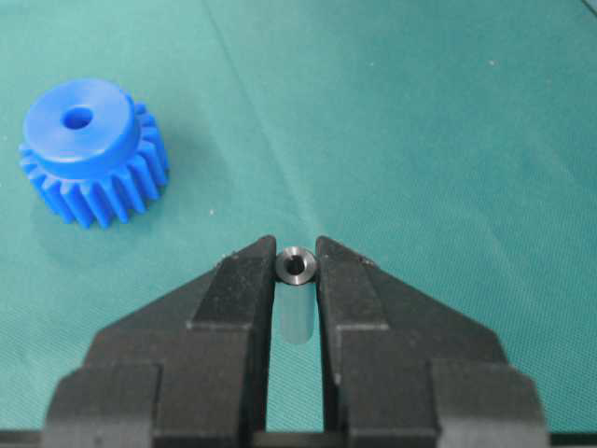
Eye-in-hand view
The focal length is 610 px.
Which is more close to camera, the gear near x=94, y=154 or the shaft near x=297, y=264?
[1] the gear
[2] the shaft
2

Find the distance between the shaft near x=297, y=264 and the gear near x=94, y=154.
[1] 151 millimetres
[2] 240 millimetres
1

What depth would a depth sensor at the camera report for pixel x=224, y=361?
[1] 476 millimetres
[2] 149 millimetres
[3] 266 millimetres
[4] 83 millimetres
4

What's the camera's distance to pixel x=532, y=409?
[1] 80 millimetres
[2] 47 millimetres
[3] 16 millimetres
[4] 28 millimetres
1

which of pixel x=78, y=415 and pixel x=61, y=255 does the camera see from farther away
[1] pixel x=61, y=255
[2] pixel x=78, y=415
1

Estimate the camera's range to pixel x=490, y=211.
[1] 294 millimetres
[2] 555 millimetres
1

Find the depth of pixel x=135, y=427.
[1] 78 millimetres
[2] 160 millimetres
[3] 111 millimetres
1

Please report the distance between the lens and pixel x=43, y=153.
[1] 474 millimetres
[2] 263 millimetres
2

